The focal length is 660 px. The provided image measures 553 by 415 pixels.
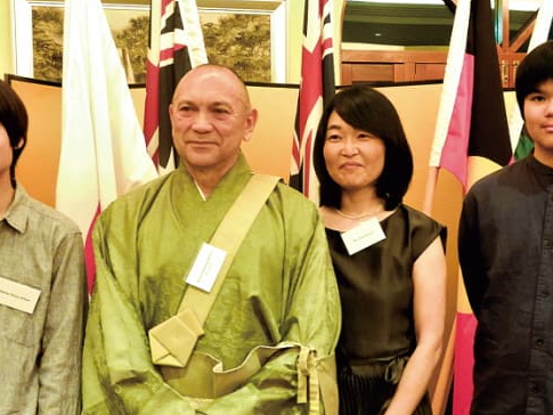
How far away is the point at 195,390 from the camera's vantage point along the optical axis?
1438 millimetres

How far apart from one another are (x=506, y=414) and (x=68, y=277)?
1076mm

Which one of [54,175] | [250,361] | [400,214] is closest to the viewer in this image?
[250,361]

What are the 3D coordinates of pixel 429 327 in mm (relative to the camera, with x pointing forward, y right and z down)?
(1611, 371, 291)

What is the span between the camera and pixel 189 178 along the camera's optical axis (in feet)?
5.00

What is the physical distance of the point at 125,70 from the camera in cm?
293

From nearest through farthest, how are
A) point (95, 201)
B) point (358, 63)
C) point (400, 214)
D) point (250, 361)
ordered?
point (250, 361) → point (400, 214) → point (95, 201) → point (358, 63)

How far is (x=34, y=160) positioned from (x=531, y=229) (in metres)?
1.85

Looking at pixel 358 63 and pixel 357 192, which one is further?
pixel 358 63

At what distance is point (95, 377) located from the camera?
142 centimetres

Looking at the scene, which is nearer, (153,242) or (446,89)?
(153,242)

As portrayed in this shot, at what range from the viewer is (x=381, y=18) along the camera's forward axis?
338 centimetres

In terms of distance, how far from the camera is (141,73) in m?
2.96

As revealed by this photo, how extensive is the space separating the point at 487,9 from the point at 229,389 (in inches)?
66.4

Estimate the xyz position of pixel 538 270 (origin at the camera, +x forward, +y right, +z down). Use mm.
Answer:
(1551, 618, 148)

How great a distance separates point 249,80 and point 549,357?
75.8 inches

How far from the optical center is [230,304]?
4.73 ft

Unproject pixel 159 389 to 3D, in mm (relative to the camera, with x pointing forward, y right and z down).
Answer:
(1375, -241, 372)

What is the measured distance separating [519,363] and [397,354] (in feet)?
0.94

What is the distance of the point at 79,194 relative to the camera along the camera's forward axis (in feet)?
6.60

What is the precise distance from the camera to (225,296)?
1441 millimetres

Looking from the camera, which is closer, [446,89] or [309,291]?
[309,291]

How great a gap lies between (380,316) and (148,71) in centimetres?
123
